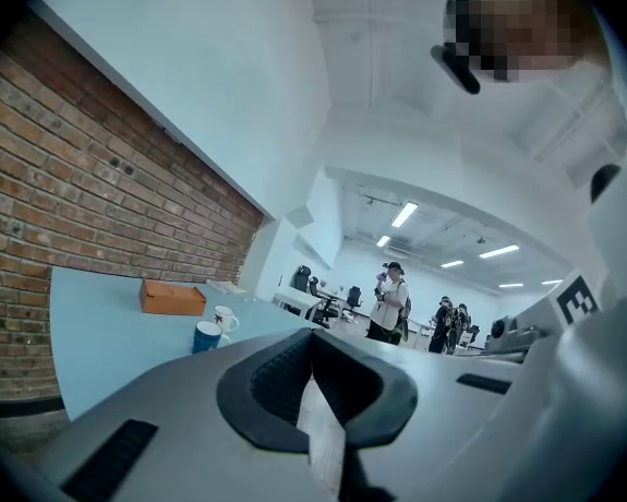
Prompt: What depth would a depth sensor at the camera report for pixel (182, 344), in inches? No need to be exact. Tell me briefly.
Response: Looks like 14 inches.

Prompt: is the camera less than 77 inches away from pixel (302, 278)
True or false?
Response: false

Prompt: Let me know the depth of the orange-brown box at (171, 297). Measure in inches. No need to be exact. Answer in a sentence.
Response: That's 18 inches.

Prompt: Pixel (230, 247) — depth, in inches? No need to be exact. Tell me briefly.
Response: 44 inches, roughly.

